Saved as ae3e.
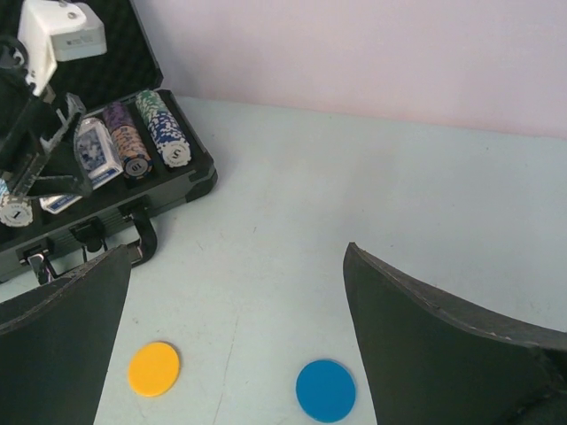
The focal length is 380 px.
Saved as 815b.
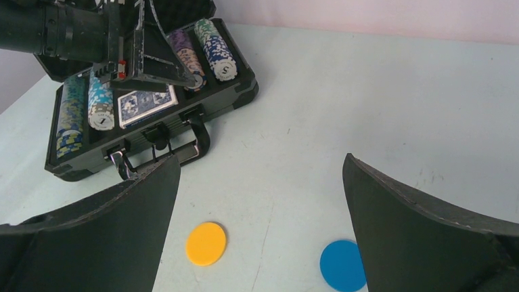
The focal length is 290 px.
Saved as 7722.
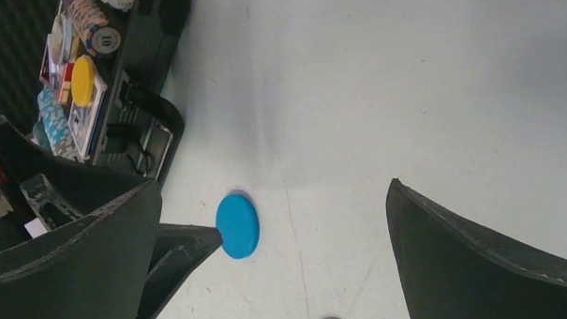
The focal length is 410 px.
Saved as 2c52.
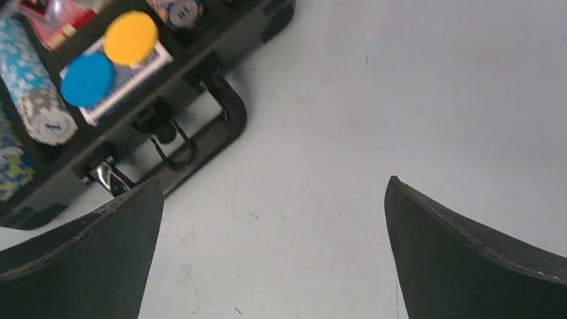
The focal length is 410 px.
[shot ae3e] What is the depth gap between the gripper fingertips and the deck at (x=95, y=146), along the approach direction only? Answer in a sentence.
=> In the gripper's forward direction, the gap from the tips to the deck at (x=95, y=146) measures 23.6 centimeters.
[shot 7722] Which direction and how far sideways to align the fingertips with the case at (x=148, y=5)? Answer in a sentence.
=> In the left-right direction, the case at (x=148, y=5) is displaced from the claw by 10.8 centimeters to the left.
